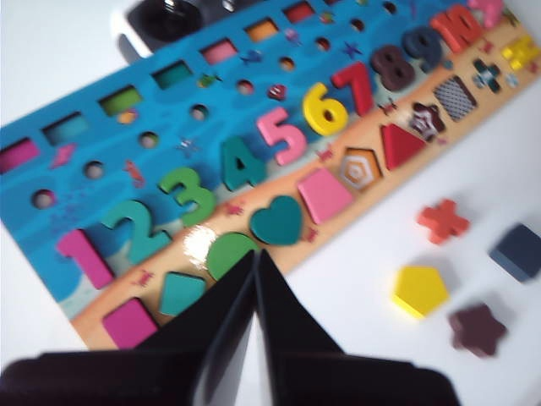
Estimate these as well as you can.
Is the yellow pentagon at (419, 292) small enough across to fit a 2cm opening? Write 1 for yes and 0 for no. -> 0
